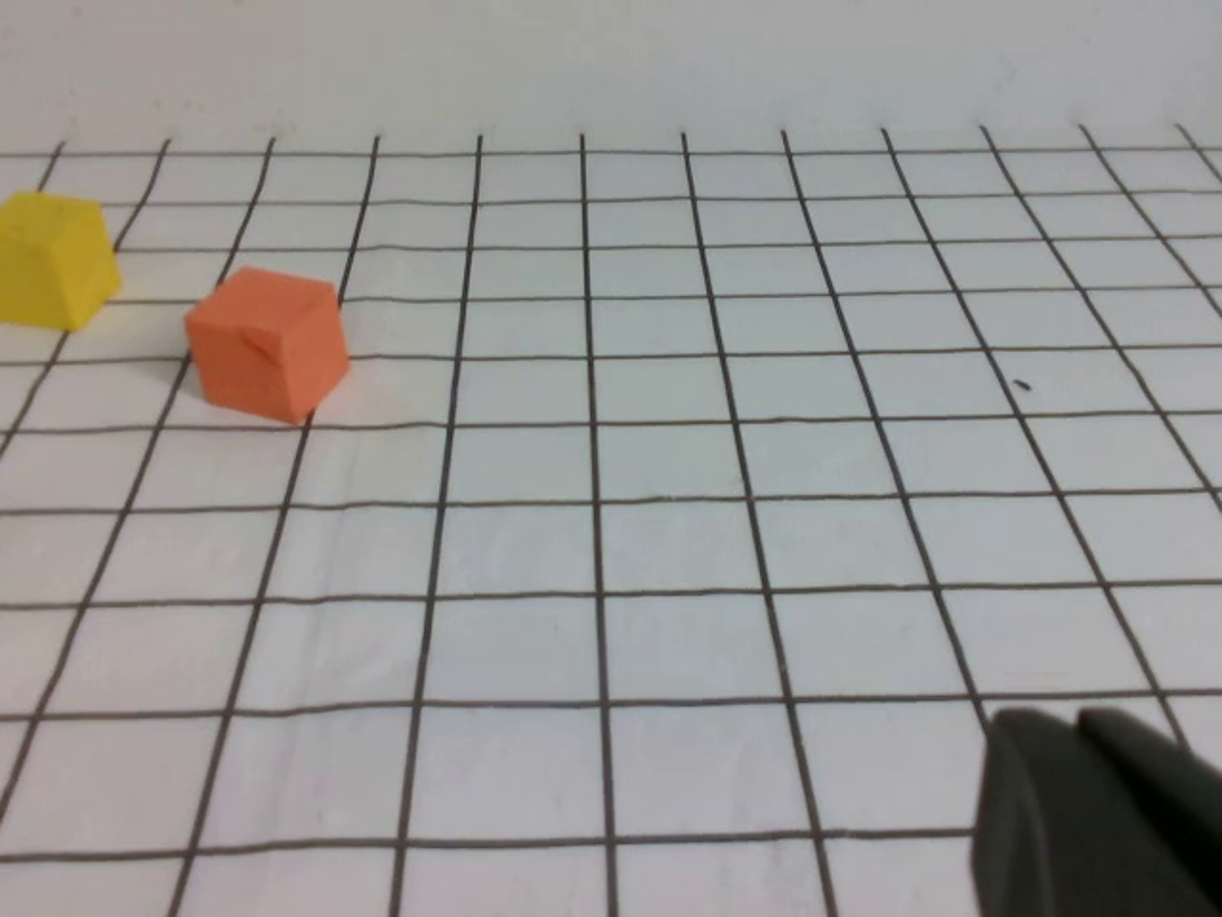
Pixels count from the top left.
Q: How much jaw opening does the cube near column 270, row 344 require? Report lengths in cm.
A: It measures about 4.6 cm.
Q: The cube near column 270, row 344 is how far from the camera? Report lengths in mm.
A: Estimated at 317 mm.
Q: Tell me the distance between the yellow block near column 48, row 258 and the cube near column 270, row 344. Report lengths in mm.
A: Estimated: 85 mm.
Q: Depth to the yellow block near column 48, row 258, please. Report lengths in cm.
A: About 34.7 cm.
